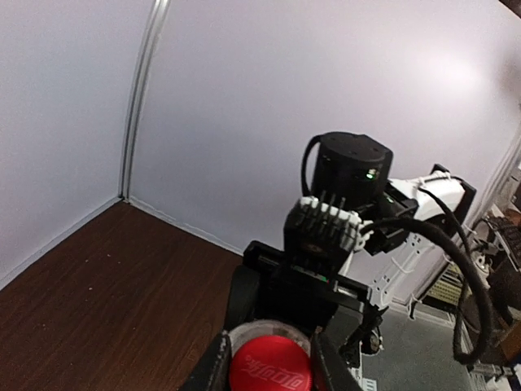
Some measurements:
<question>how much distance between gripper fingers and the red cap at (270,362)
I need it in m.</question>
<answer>Around 0.009 m.</answer>
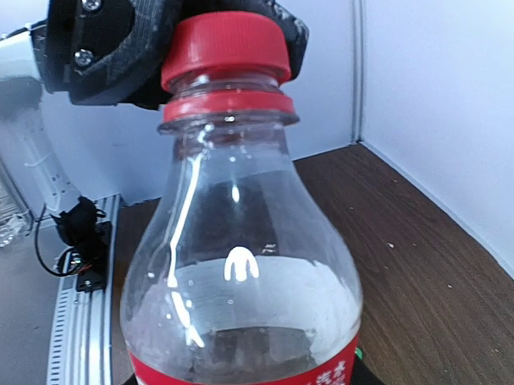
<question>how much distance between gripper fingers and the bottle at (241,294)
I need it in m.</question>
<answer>Around 0.056 m.</answer>
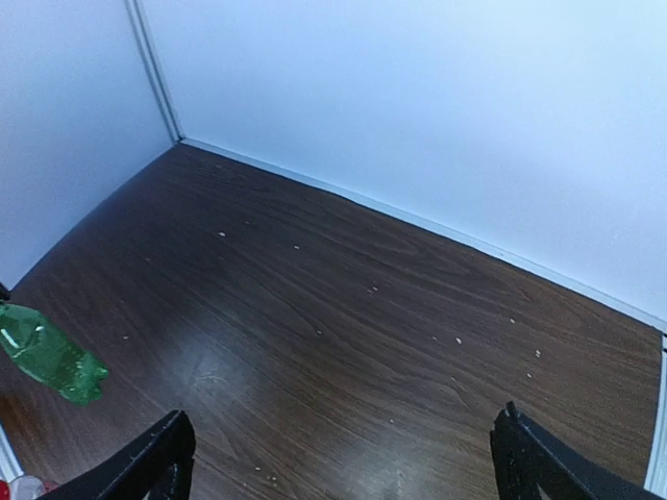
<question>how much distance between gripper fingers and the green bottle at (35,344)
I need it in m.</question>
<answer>Around 0.312 m.</answer>
